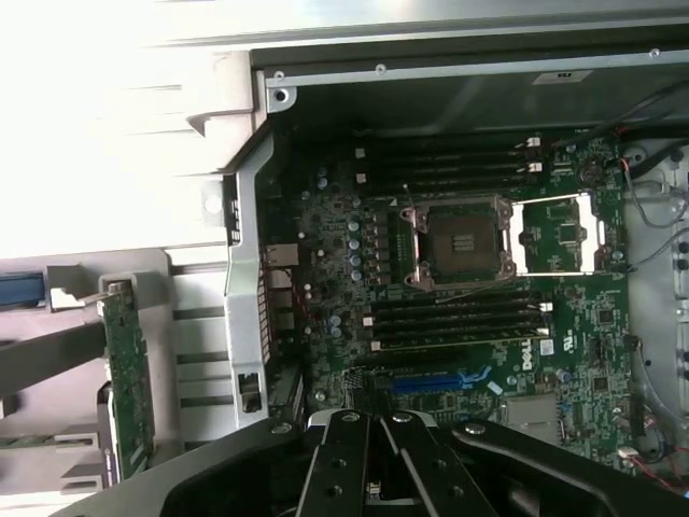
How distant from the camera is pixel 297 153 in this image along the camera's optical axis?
354 millimetres

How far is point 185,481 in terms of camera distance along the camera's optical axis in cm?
8.3

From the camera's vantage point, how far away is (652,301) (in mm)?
375

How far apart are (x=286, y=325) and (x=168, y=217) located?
14.5cm

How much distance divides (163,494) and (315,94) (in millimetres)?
194

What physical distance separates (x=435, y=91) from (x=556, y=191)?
0.584 feet

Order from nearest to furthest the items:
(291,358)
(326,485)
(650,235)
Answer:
(326,485), (291,358), (650,235)

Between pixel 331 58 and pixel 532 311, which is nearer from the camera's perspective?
pixel 331 58

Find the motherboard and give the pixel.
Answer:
[580,312]

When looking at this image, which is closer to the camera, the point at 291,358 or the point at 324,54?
the point at 324,54

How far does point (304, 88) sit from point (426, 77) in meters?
0.061

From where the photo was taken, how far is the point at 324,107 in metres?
0.249

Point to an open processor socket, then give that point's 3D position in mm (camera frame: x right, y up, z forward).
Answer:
[459,242], at (97, 18, 356)

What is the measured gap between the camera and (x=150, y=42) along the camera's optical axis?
0.367m

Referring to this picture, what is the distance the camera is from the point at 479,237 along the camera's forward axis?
0.356 meters

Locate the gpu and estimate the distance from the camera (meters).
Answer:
[127, 378], 0.313 meters

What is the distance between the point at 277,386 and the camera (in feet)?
0.923

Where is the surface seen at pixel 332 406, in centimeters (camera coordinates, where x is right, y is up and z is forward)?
(-0.9, -12.1, 35.9)

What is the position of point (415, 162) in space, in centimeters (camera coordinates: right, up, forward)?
(6.0, 8.5, 35.2)

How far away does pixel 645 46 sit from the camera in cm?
22.3
